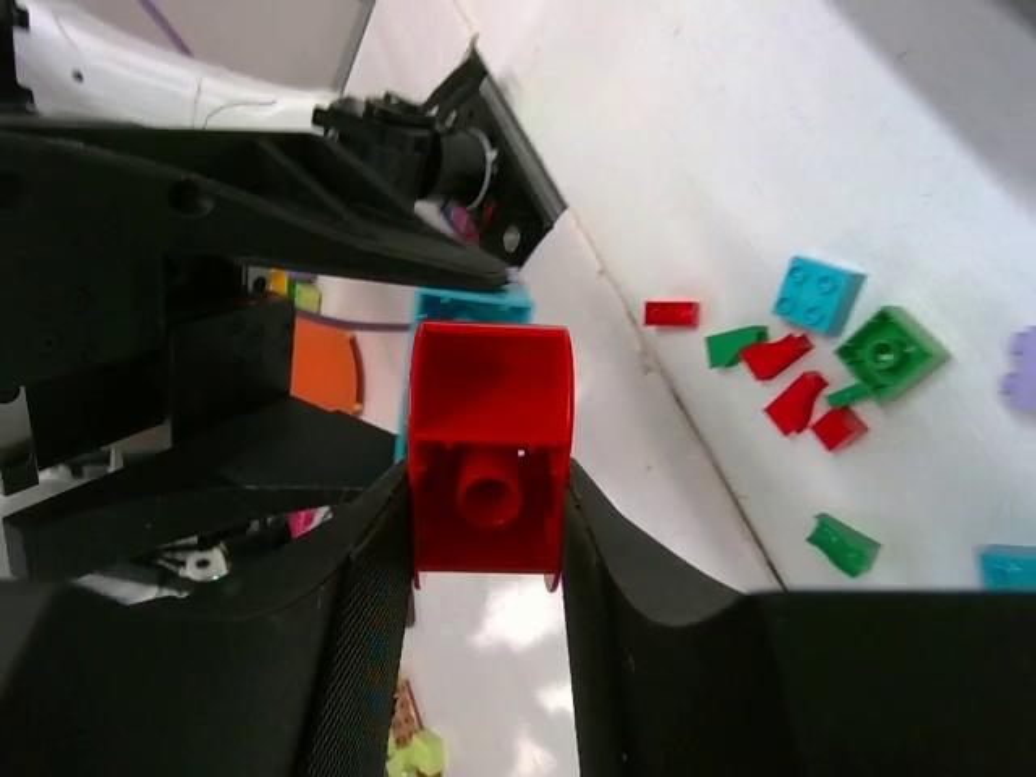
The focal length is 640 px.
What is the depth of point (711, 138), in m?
0.376
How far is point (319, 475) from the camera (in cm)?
19.5
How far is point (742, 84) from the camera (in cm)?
35.8
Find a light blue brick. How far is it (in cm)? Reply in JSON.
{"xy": [1009, 565], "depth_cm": 25.7}
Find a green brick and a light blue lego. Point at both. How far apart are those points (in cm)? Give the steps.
Green brick: at (891, 355), depth ≈ 29.3 cm
Light blue lego: at (818, 292), depth ≈ 31.3 cm
Difference in the image plane ≈ 4.1 cm
Depth difference = 31.3 - 29.3 = 2.0 cm
Straight-line distance = √(difference in the image plane² + depth difference²) = √(4.1² + 2.0²) = 4.6 cm
